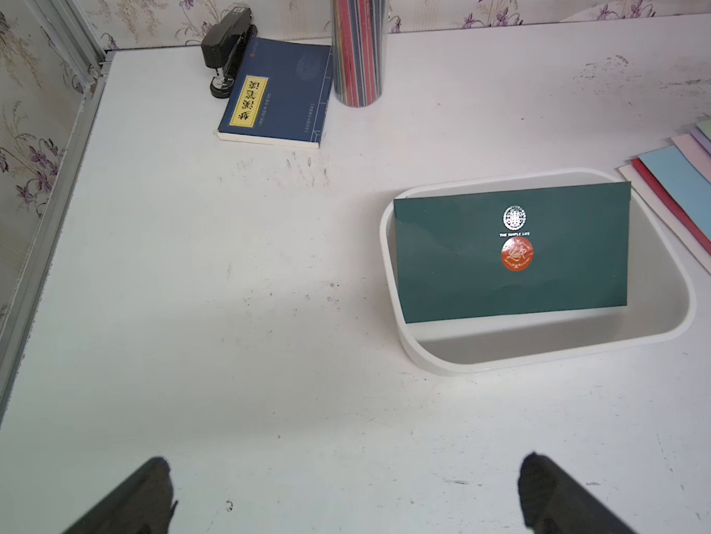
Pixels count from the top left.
<question>Would the test x < width / 2 evaluate to true for the green envelope?</question>
<answer>No</answer>
<question>Which side edge of the image is the green envelope close to, left or right?</question>
<answer>Right</answer>
